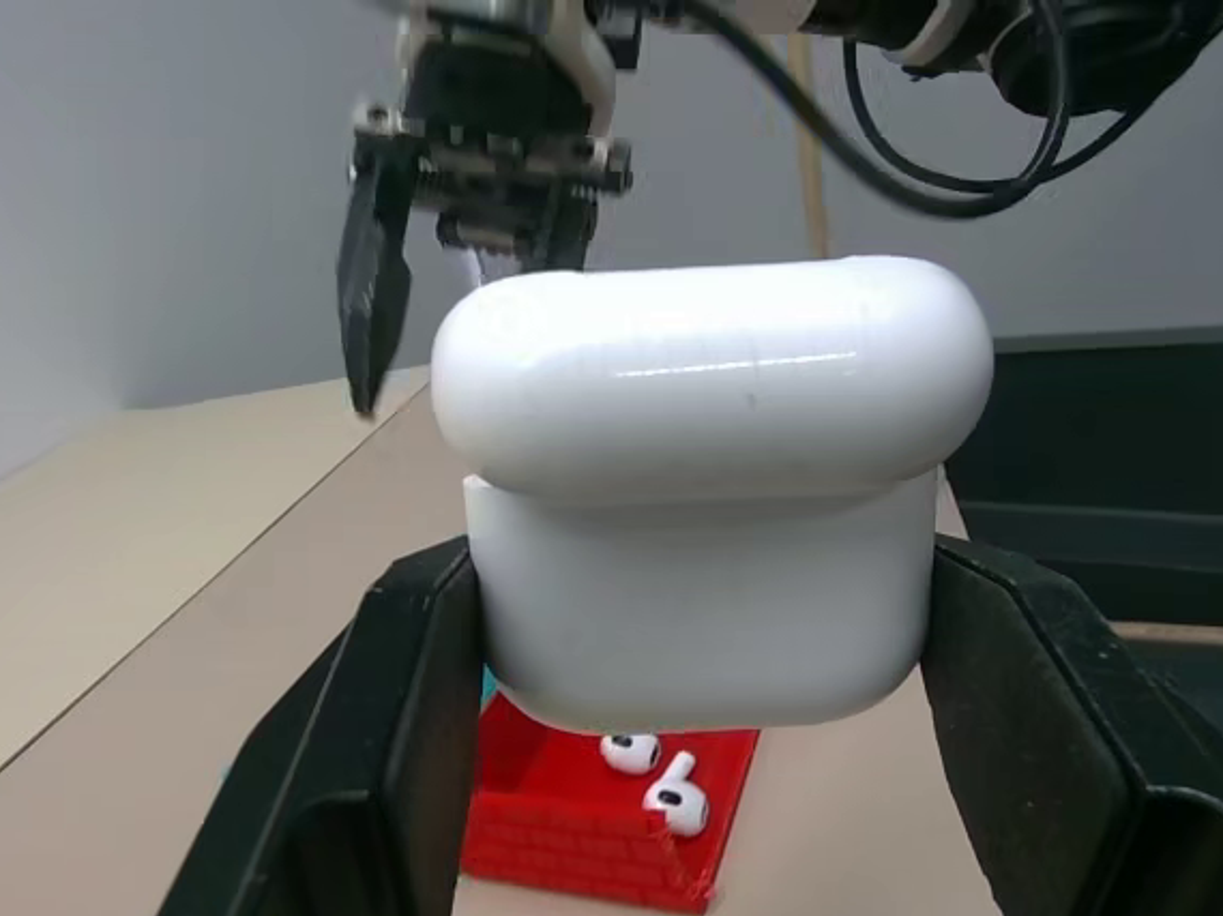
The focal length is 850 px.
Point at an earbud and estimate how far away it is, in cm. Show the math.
Pixel: (689, 805)
Edge pixels: (663, 777), (707, 815)
Span in the image = √((707 - 663)² + (815 - 777)²) = 58 px
True span ≈ 1.6 cm
Depth = focal length × true span / span in the image = 850 × 1.6 / 58 = 23.4 cm
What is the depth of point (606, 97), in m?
0.23
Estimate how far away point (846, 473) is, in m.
0.07
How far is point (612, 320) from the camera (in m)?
0.07
